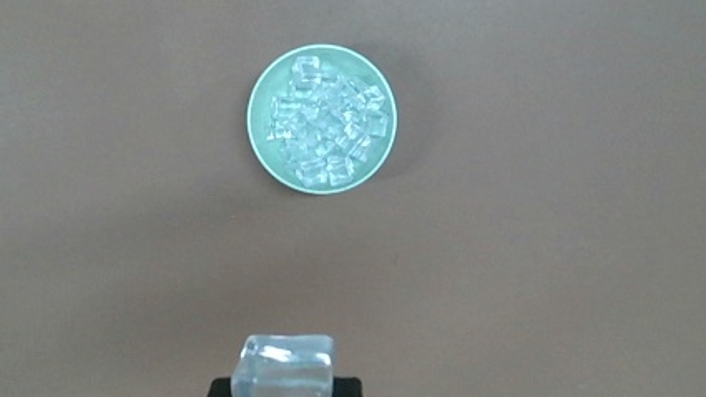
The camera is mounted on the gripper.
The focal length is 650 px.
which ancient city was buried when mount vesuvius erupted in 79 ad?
pompeii
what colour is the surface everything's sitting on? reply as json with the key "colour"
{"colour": "brown"}
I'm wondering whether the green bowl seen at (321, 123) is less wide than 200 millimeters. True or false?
true
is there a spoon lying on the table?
no, there's no spoon in view.
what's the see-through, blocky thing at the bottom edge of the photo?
a clear cube, like an ice cube
